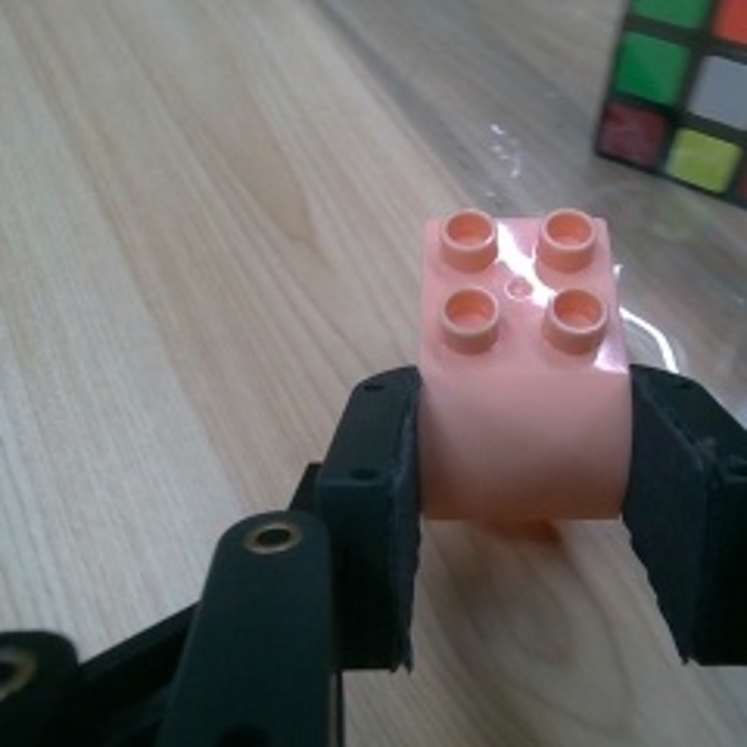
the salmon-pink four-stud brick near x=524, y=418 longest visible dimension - 43 mm
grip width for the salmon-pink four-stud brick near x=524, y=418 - 26 mm
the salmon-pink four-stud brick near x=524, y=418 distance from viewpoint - 85 mm
